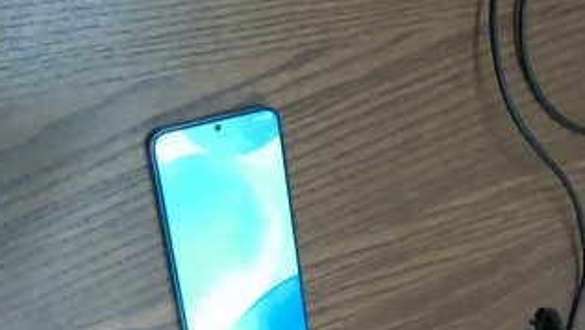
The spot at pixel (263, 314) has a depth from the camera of 0.348 m.
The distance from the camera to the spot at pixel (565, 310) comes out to 0.513 m.
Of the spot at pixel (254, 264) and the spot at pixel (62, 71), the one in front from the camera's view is the spot at pixel (62, 71).
